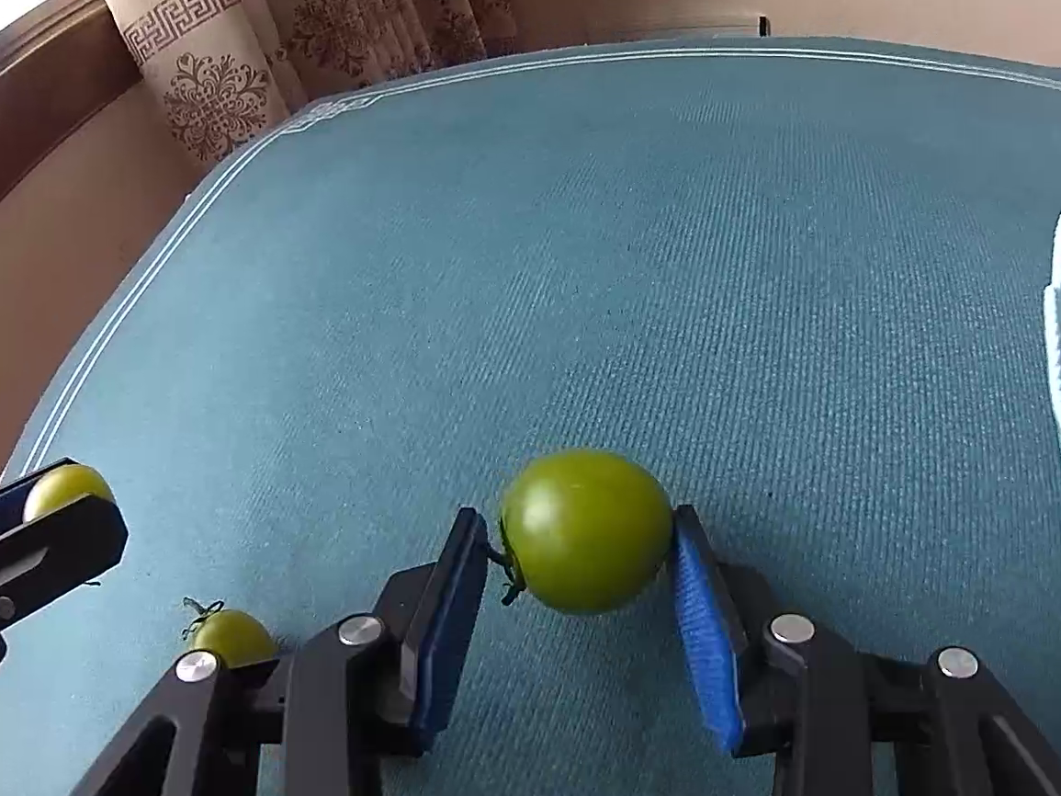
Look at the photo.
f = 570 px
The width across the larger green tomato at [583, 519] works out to 35 millimetres.
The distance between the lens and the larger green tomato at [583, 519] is 105 millimetres.
